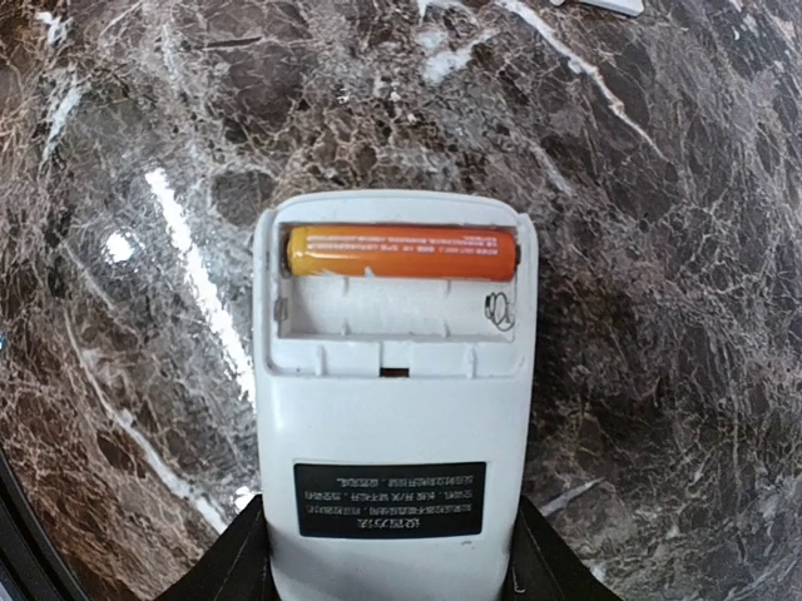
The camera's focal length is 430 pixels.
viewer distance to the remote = 7.7 cm
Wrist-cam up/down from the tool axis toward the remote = Up
